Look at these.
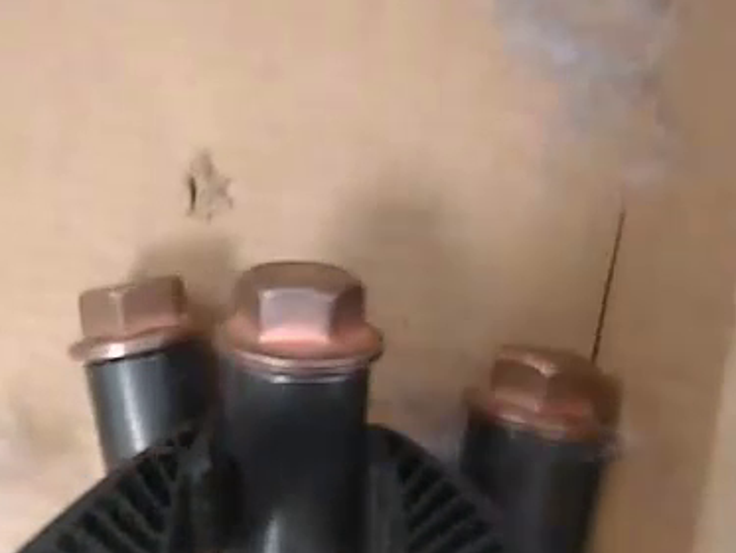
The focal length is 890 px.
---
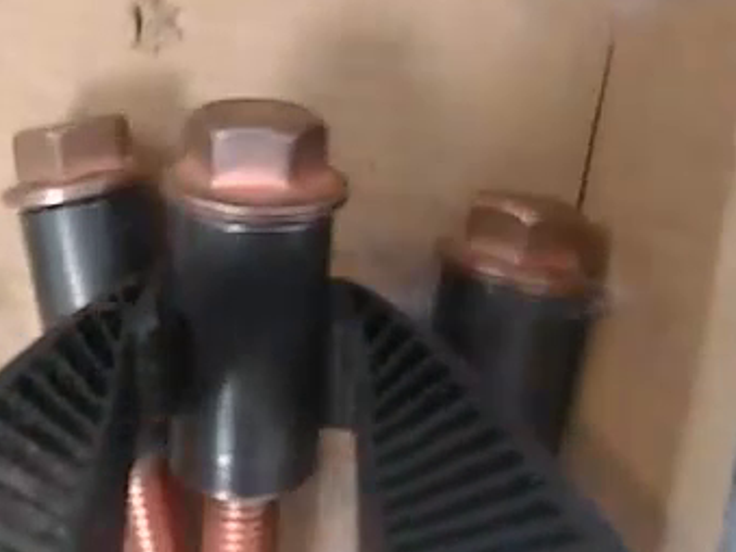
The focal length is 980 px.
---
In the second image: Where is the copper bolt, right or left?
right
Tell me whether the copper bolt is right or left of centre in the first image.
right
